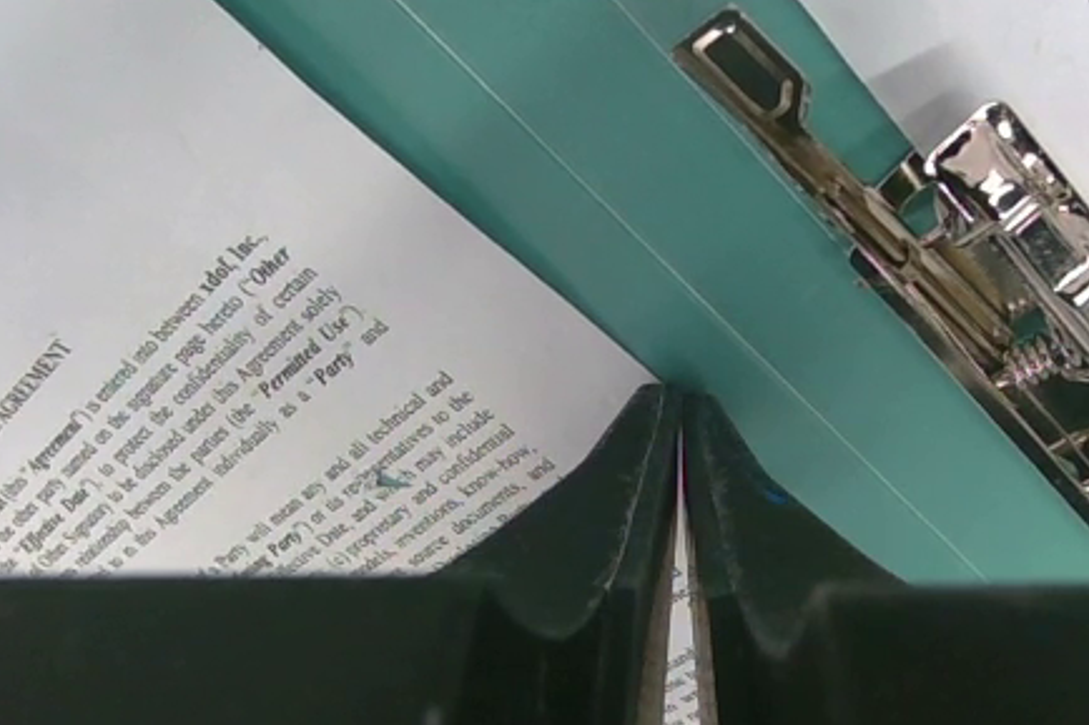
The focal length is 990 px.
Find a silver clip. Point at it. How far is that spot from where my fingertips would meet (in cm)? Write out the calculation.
Where the fingertips would meet: at (678, 412), depth ≈ 14.9 cm
Silver clip: at (1012, 282), depth ≈ 12.6 cm
Ahead = object depth - fingertip depth = 12.6 - 14.9 = -2.3 cm
Right of the fingertips ≈ 4.3 cm
Down from the fingertips ≈ -1.9 cm
Straight-line distance = √(ahead² + right² + down²) = √((-2.3)² + 4.3² + (-1.9)²) = 5.2 cm
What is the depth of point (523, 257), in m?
0.14
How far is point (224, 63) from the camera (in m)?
0.13
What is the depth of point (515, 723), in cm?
3.8
